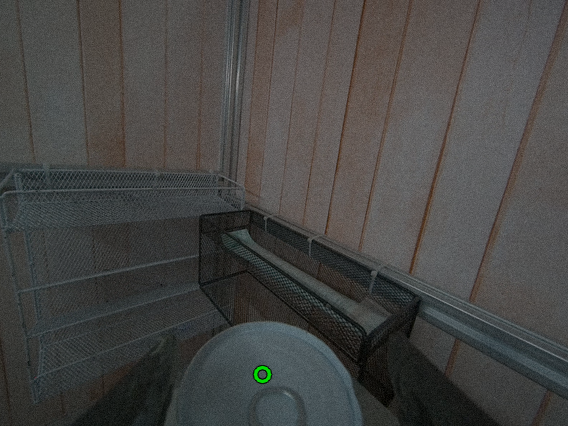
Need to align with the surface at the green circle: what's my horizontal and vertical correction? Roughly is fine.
Left: 7 mm, down: 24 mm.
